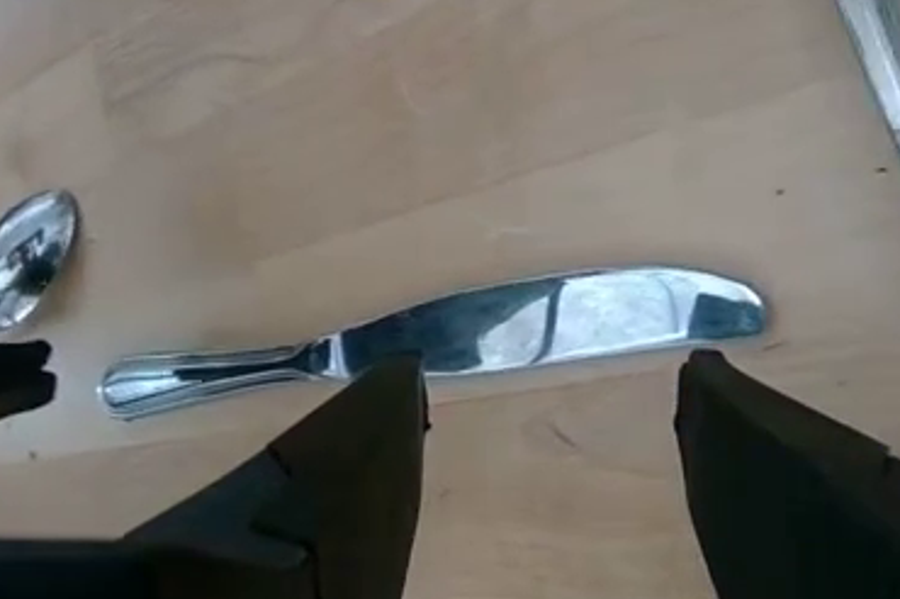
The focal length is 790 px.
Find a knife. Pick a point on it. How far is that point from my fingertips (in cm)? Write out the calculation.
Where the fingertips would meet: pixel (554, 373), depth ≈ 10.9 cm
Knife: pixel (597, 312), depth ≈ 16.3 cm
Ahead = object depth − fingertip depth = 16.3 − 10.9 = 5.4 cm
Right of the fingertips ≈ 1.4 cm
Down from the fingertips ≈ -0.3 cm
Total distance = √(ahead² + right² + down²) = √(5.4² + 1.4² + (-0.3)²) = 5.6 cm
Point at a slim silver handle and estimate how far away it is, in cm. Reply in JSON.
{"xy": [889, 28], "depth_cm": 13.2}
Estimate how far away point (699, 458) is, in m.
0.094
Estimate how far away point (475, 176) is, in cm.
18.2
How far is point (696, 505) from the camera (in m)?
0.096
